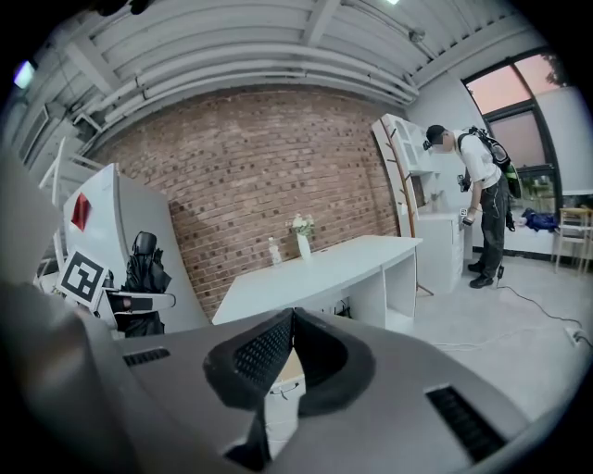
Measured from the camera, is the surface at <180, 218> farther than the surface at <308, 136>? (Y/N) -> N
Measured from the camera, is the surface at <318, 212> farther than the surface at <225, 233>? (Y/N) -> Y
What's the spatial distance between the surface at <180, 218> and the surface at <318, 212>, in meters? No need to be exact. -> about 1.14 meters
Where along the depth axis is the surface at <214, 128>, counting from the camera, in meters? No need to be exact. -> about 0.93 meters
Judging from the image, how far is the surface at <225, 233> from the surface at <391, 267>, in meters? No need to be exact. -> about 1.32 meters
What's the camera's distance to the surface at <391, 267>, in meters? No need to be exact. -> about 0.96 meters
